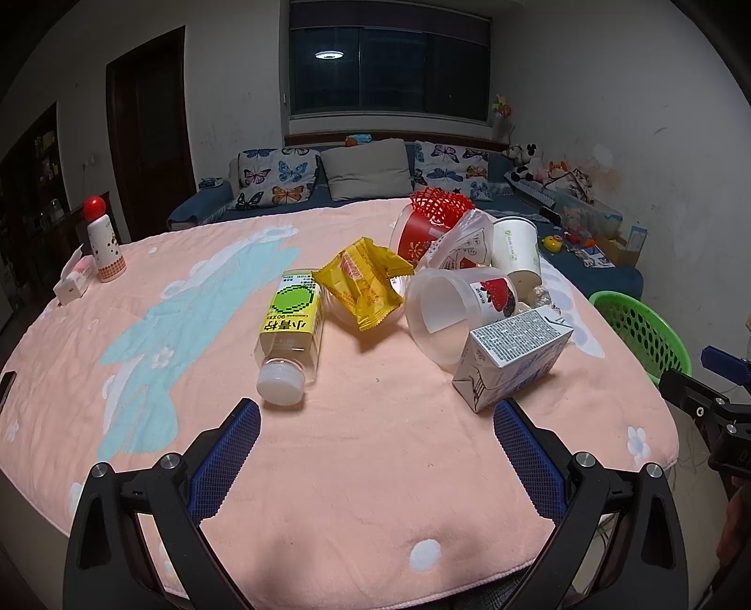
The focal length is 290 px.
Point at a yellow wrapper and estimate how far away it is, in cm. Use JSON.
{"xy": [364, 282], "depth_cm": 30.2}
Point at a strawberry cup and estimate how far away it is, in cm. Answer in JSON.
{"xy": [458, 310], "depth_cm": 25.8}
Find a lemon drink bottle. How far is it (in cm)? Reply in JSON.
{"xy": [291, 336], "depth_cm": 26.0}
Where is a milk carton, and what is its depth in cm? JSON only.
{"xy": [512, 362], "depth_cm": 20.0}
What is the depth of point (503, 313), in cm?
25.9
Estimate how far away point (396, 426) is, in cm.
22.7
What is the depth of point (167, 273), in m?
0.443
